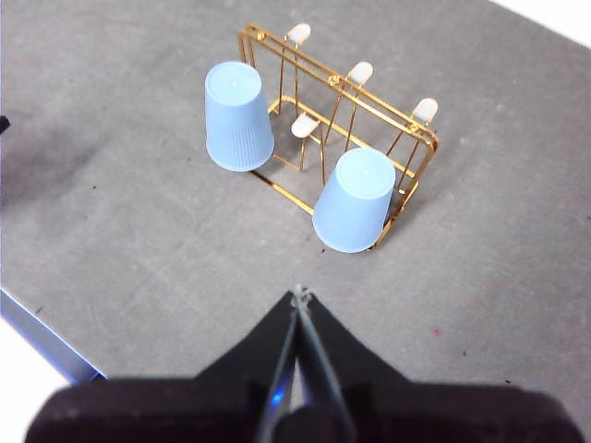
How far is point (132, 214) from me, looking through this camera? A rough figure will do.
~52 cm

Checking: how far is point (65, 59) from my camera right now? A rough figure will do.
~60 cm

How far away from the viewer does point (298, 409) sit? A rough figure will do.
~9 cm

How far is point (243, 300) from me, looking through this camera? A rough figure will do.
~48 cm

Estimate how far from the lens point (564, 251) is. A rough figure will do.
~52 cm

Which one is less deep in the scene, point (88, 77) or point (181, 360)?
point (181, 360)

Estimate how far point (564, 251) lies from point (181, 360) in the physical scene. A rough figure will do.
~48 cm

